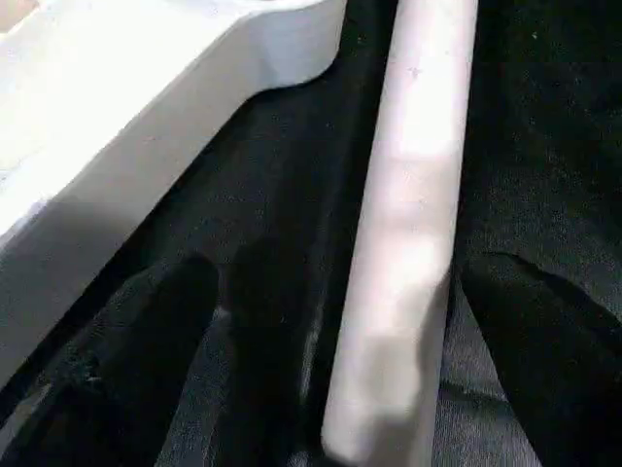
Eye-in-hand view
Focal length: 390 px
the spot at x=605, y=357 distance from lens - 0.06 metres
